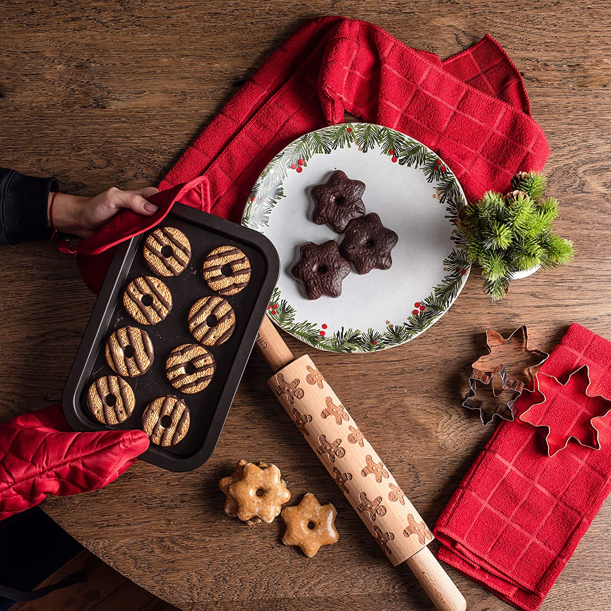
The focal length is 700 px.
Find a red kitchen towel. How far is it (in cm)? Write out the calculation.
Location: (373, 93)
Endpoints: (196, 139), (526, 99)
Span in the image = √((526 - 196)² + (139 - 99)²) = 332 px
True span ≈ 41.1 cm
Depth = focal length · true span / span in the image = 700 · 41.1 / 332 = 86.7 cm
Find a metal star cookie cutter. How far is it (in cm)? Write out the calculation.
Location: (504, 341)
Endpoints: (481, 356), (548, 356)
Span in the image = 548 - 481 = 67 px
True span ≈ 8.1 cm
Depth = focal length · true span / span in the image = 700 · 8.1 / 67 = 84.6 cm
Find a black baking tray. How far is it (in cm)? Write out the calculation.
Location: (176, 333)
Endpoints: (140, 456), (228, 222)
Span in the image = √((228 - 140)² + (456 - 222)²) = 250 px
True span ≈ 27.4 cm
Depth = focal length · true span / span in the image = 700 · 27.4 / 250 = 76.7 cm
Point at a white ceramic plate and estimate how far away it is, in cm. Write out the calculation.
Location: (398, 207)
Endpoints: (337, 126), (390, 346)
Span in the image = √((390 - 337)² + (346 - 126)²) = 226 px
True span ≈ 27.5 cm
Depth = focal length · true span / span in the image = 700 · 27.5 / 226 = 85.2 cm
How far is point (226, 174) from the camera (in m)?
0.868
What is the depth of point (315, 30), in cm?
86.4
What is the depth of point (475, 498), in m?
0.844
